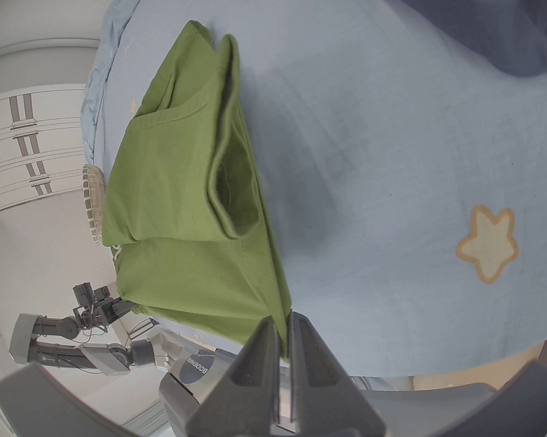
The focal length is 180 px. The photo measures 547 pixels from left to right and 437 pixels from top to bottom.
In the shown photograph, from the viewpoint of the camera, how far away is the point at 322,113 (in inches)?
3.28

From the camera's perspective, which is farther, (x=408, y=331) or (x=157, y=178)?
(x=157, y=178)

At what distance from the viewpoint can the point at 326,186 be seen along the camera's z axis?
91 millimetres

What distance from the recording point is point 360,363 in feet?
0.323

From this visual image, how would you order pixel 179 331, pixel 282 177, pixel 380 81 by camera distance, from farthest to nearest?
pixel 179 331 > pixel 282 177 > pixel 380 81

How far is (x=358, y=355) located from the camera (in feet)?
0.323

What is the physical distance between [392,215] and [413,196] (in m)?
0.013

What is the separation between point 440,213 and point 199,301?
7.38 inches

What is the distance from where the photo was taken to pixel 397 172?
7.0cm

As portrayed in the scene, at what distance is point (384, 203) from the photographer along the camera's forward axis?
7.6 centimetres

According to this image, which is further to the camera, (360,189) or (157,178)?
(157,178)

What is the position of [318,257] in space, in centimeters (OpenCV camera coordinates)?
(2.7, 2.3, 10.3)

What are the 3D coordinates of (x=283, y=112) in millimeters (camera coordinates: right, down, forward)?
(5, -61, 95)

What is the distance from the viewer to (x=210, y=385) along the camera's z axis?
191 mm

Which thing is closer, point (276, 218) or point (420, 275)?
point (420, 275)

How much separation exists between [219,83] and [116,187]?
206mm

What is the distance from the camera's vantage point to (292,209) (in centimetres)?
10.6

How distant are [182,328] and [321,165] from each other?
1.211 feet

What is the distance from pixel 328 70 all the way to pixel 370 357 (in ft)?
0.580

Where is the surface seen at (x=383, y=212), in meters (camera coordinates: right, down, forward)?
(0.052, -0.003, 0.077)

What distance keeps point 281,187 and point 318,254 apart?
0.045 m

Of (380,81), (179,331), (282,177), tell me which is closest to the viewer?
(380,81)

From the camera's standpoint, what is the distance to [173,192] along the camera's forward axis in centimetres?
14.6
